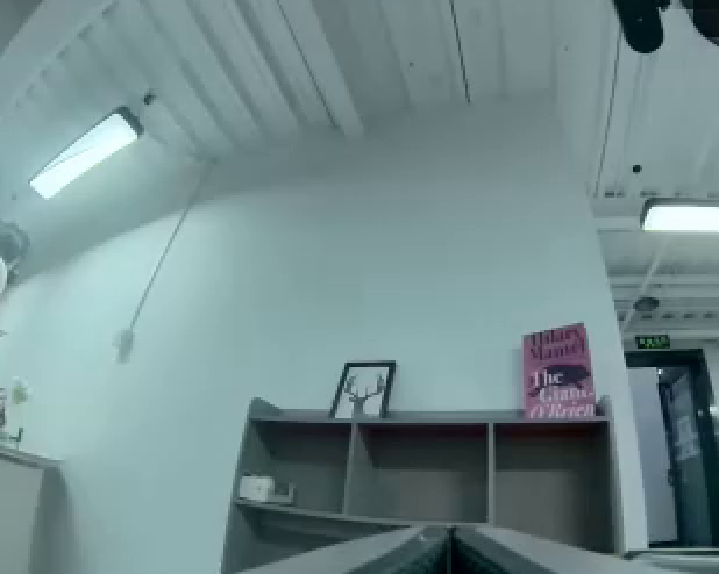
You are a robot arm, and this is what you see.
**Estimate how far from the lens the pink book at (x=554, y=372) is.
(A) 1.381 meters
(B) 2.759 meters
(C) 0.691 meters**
(C) 0.691 meters

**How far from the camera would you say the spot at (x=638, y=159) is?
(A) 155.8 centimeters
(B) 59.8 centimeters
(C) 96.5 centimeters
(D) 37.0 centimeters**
(A) 155.8 centimeters

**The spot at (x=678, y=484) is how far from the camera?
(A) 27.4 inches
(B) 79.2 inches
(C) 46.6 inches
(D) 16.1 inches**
(B) 79.2 inches

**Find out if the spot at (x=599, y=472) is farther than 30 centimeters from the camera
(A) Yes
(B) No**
(A) Yes

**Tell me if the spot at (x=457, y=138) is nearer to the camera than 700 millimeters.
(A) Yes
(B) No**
(B) No

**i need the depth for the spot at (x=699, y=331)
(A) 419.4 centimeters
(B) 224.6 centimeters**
(B) 224.6 centimeters

